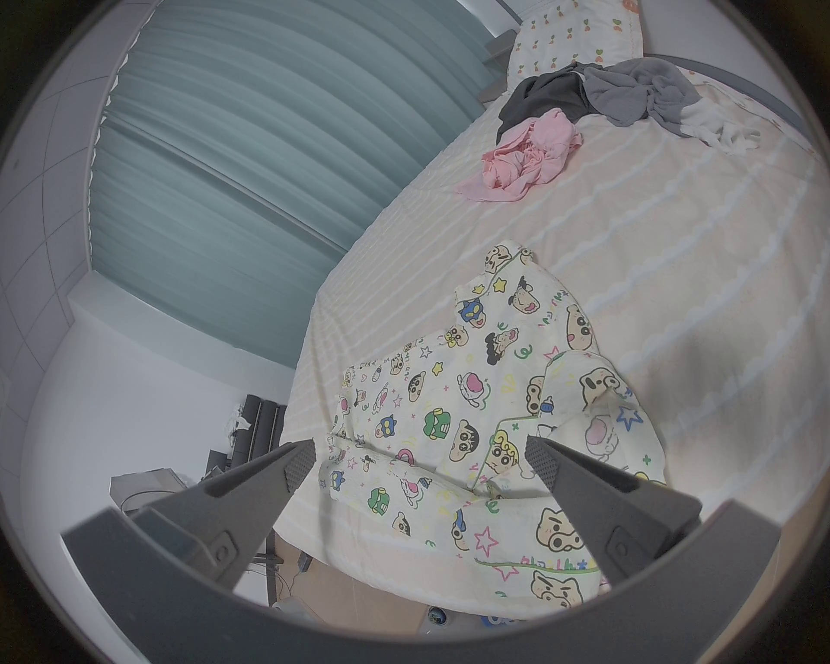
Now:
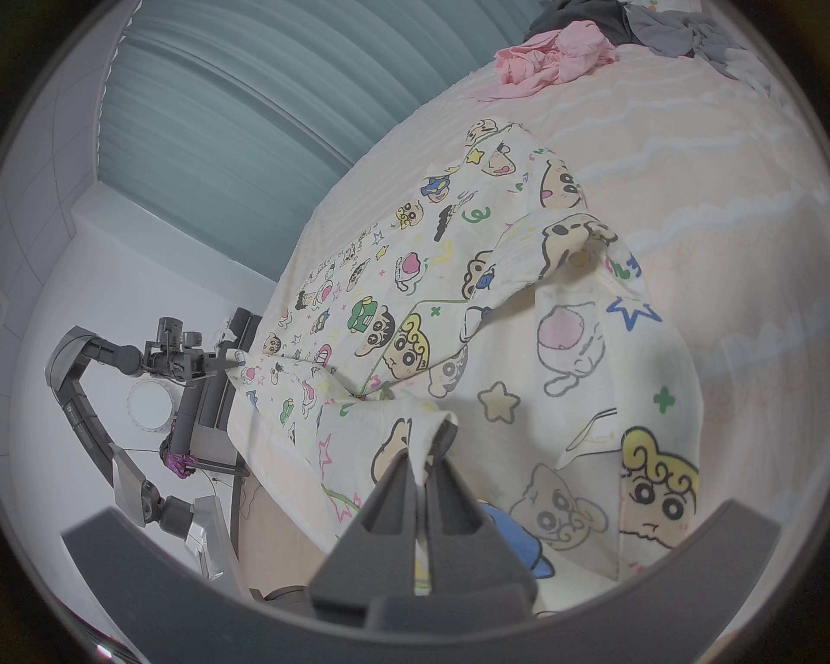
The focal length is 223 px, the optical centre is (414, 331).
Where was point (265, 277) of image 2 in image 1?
[269, 361]
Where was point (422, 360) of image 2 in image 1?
[514, 459]
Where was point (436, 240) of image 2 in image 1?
[490, 364]
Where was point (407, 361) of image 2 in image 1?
[504, 462]
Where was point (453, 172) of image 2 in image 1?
[481, 295]
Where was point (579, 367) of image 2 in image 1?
[607, 449]
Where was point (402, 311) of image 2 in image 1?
[482, 424]
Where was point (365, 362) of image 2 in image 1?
[463, 465]
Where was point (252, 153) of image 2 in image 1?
[247, 246]
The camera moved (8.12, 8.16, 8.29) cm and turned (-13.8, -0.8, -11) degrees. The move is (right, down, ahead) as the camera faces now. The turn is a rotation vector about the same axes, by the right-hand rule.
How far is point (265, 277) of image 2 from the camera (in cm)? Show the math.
Match in image 1: (269, 361)
Lens distortion: too large to triangulate
Depth: about 215.0 cm
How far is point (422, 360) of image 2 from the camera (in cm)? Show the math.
Match in image 1: (514, 459)
Lens distortion: too large to triangulate
Depth: about 15.2 cm
